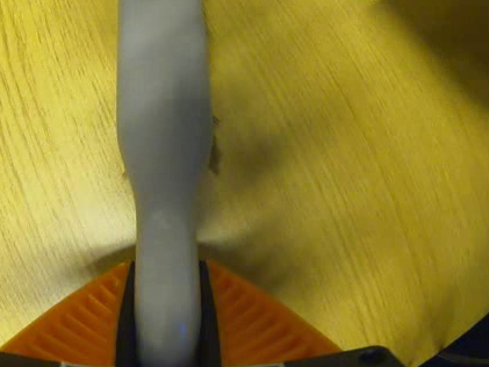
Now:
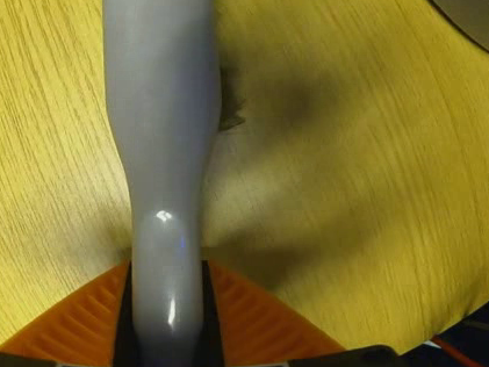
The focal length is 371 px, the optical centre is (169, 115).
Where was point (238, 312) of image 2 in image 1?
on the gripper
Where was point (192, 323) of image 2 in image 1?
on the gripper
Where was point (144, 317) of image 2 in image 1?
on the gripper
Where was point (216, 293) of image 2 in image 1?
on the gripper
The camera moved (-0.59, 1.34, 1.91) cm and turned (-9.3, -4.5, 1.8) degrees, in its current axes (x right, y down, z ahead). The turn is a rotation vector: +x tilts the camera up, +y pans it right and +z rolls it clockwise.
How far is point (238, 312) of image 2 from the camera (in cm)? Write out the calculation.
Same point in image 1: it moves with the camera, so can't triangulate
Depth by eye ≈ 9.6 cm
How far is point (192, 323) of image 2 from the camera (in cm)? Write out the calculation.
Same point in image 1: it moves with the camera, so can't triangulate
Depth by eye ≈ 9.4 cm
